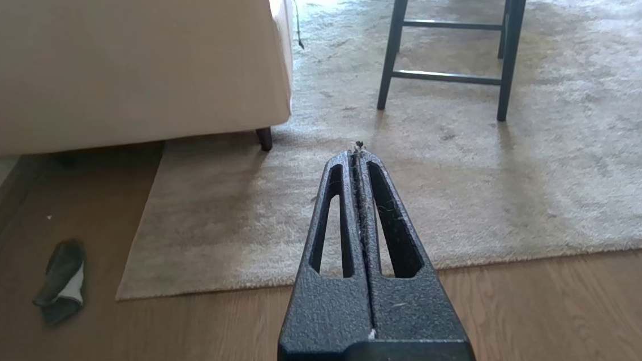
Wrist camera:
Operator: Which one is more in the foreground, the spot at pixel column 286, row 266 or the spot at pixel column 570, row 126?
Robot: The spot at pixel column 286, row 266, by the look of it.
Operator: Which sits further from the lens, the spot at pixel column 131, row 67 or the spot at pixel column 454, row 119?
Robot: My answer is the spot at pixel column 454, row 119.
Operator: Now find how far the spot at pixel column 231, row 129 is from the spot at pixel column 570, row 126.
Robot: I get 98.8 cm.
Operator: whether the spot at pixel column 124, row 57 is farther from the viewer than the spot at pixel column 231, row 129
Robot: No.
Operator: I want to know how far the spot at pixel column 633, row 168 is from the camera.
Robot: The depth is 94.7 cm.
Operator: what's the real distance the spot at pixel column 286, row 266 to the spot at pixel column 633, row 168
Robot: Best guess: 94.2 cm.
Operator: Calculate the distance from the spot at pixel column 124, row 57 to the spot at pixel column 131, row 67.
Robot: About 2.4 cm.
